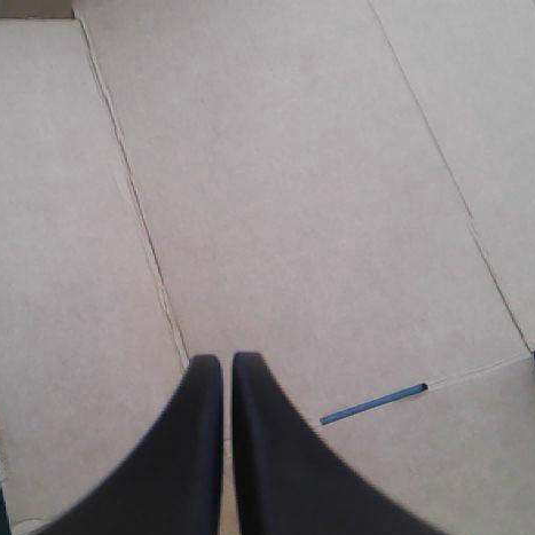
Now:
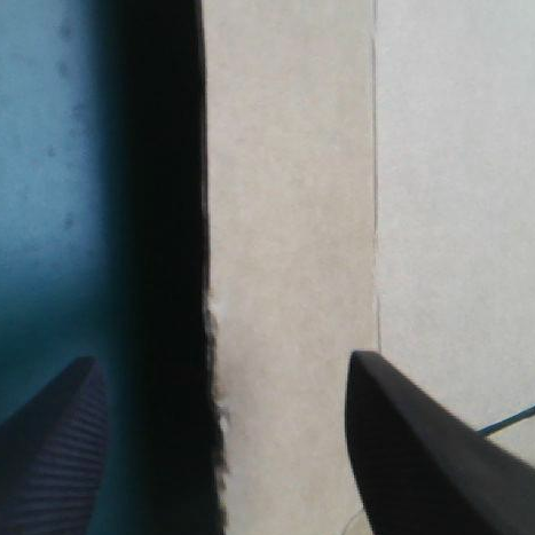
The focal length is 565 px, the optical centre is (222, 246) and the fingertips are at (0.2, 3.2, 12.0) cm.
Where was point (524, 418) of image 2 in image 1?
[389, 402]
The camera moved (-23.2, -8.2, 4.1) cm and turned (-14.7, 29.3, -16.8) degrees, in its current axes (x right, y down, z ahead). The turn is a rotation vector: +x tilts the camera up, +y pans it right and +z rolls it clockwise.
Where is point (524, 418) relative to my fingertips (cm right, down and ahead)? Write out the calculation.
In image 1: (389, 402)
Lens distortion: small
With the camera's turn undone = (389, 402) rotated by (14.7, -29.3, 16.8) degrees = (66, 249)
Disparity in x = 66 − 524 = -458 px
Pixels from centre = 66 − 222 = -156 px
Depth = (focal length × move right − pixels from centre × move ahead) / disparity = (565 × (-23.2) − (-156) × 4.1) / (-458) = (-13108 − (-639.6)) / (-458) = -12468.4 / (-458) = 27.2 cm
Right of the camera ≈ 14.3 cm
Down from the camera ≈ 8.2 cm
From the fingertips = (right, down, depth) − fingertips = (14.3, 8.2, 27.2) − (0.2, 3.2, 12.0) = (14.1, 5.0, 15.2) cm
Between the fingers? no
